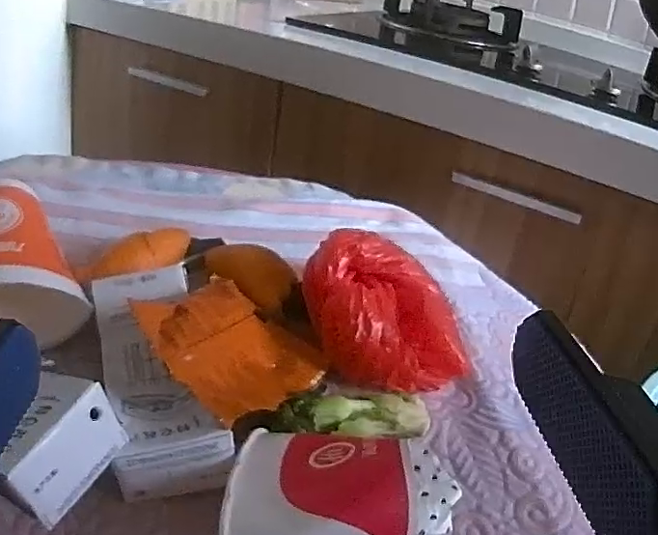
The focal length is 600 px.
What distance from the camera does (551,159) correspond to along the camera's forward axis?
544 millimetres

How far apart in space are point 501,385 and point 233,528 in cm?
21.2

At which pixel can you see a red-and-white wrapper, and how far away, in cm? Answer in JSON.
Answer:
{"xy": [327, 499], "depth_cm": 22.0}

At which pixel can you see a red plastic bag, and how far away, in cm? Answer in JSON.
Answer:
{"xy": [380, 311], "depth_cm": 33.3}

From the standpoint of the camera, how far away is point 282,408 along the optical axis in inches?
11.46

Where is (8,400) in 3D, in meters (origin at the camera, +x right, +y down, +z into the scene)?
(-0.056, 0.026, 0.093)

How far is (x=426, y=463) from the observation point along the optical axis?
0.932 ft

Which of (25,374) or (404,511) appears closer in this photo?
(25,374)

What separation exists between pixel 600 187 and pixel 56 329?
49.4 cm

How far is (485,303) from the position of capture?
44.2 cm

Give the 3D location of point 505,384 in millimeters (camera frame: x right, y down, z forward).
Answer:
(112, 78, 363)

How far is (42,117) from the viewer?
83.5cm

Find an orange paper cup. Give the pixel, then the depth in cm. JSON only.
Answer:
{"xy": [4, 258], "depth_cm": 29.0}

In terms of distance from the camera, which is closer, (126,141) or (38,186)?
(38,186)

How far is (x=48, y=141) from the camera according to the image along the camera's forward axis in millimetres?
867

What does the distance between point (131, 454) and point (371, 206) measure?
335mm

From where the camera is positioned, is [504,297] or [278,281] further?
[504,297]

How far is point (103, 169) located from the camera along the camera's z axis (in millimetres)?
494

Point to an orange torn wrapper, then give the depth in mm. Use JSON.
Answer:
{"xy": [235, 350], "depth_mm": 298}

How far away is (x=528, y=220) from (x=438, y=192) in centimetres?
10.3

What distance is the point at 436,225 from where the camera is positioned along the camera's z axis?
2.132 feet
